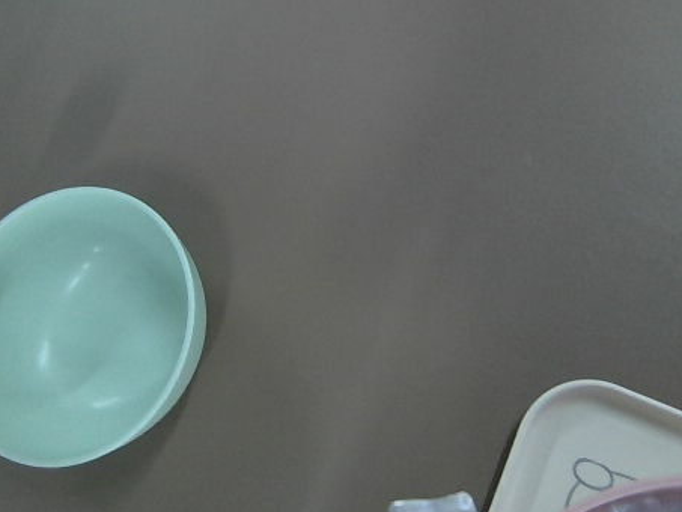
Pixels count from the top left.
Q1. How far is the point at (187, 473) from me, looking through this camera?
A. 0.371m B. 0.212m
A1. A

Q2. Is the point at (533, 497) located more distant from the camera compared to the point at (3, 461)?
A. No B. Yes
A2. A

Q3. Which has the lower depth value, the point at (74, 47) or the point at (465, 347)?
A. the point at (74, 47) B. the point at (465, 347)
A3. B

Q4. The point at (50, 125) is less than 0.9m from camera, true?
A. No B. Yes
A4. B

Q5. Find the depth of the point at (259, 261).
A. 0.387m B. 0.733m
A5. A

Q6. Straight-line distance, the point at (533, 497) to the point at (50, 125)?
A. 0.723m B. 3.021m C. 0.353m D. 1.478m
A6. C

